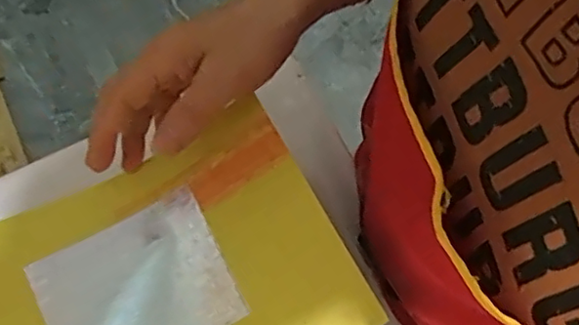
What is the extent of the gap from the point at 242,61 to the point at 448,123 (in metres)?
0.13

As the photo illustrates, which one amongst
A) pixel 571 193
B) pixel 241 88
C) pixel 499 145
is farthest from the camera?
pixel 241 88

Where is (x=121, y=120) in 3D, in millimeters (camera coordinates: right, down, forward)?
(-89, -21, 334)

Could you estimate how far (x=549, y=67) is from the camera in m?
0.20

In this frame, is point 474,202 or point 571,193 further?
point 474,202

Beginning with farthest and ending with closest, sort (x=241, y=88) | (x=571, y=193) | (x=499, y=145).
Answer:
1. (x=241, y=88)
2. (x=499, y=145)
3. (x=571, y=193)

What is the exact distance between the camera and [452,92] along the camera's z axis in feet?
0.80

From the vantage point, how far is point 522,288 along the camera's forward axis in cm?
21.6

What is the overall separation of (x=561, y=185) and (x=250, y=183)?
19.2cm

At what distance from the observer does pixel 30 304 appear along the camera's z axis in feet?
1.14

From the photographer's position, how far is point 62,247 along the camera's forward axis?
364mm

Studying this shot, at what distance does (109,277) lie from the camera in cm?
35.7

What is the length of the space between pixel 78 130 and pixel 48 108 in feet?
0.28

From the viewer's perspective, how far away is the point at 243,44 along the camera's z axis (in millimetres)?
334

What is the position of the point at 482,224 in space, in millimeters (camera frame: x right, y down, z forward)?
(75, 25, 236)

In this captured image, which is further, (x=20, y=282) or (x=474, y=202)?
(x=20, y=282)

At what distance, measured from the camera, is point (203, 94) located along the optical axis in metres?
0.33

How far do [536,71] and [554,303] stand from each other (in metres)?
0.08

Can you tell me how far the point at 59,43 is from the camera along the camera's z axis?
1.65 m

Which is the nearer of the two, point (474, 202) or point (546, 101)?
point (546, 101)

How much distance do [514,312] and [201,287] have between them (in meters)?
0.19

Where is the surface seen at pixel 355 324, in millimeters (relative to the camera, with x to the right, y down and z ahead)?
(35, 87, 318)

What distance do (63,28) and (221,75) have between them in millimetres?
1492
